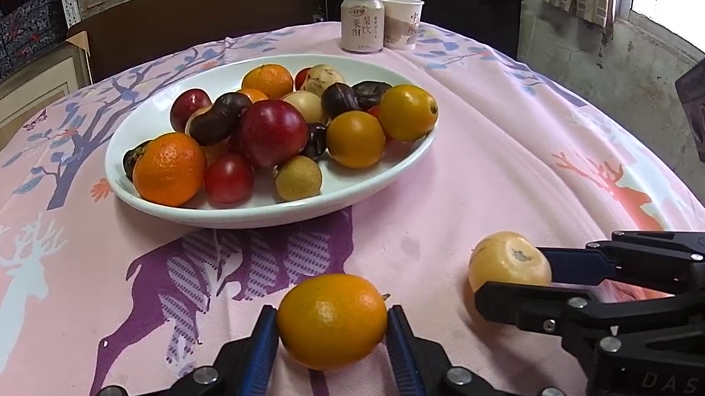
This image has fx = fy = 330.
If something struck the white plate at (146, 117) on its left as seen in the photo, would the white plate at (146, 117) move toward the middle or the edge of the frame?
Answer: the middle
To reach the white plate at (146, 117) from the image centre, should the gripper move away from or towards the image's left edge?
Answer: towards
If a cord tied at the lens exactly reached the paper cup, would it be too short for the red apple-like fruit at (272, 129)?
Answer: no
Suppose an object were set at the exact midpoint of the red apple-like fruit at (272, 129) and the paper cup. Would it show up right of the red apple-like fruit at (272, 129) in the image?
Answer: yes
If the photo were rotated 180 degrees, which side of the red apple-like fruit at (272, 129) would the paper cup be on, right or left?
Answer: left
